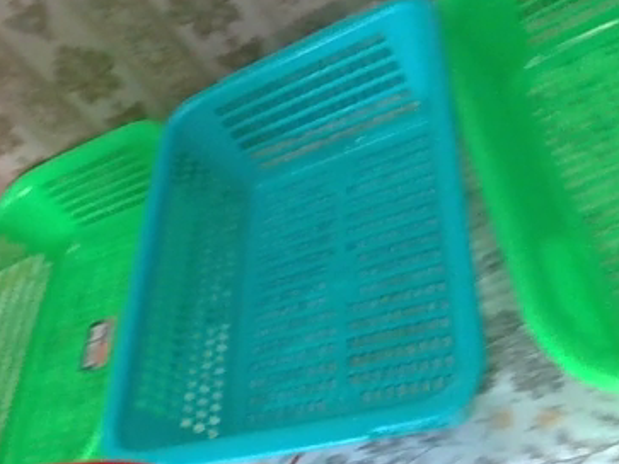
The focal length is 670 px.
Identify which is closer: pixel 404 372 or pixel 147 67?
pixel 404 372

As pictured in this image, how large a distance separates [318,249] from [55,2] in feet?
1.05

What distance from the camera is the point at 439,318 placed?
0.48m

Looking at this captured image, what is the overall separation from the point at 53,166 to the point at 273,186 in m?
0.25

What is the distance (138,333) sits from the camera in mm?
486

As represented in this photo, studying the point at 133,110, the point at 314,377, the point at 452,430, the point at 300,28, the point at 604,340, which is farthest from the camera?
the point at 133,110

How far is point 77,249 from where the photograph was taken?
76.5cm

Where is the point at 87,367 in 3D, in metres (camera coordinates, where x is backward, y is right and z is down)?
(-0.639, -0.219, 0.134)

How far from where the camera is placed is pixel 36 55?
2.058ft

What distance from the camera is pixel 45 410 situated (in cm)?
63.7

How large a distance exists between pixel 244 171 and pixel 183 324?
189 millimetres

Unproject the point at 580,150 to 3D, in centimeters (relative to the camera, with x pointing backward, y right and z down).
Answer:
(-50.0, 19.6, -5.8)

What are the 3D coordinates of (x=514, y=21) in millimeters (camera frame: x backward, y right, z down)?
(-552, 163, -168)

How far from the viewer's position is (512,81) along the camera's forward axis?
561mm

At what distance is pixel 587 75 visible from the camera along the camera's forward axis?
1.755 feet

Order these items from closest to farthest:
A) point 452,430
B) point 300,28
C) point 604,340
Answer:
1. point 604,340
2. point 452,430
3. point 300,28

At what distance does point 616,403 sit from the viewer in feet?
1.29

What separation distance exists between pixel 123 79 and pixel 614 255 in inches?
18.31

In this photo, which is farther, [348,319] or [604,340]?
[348,319]

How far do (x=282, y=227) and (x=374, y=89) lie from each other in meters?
0.15

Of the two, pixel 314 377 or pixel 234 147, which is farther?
pixel 234 147

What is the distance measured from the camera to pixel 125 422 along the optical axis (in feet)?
1.45

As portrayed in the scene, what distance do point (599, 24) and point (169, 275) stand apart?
1.304 feet
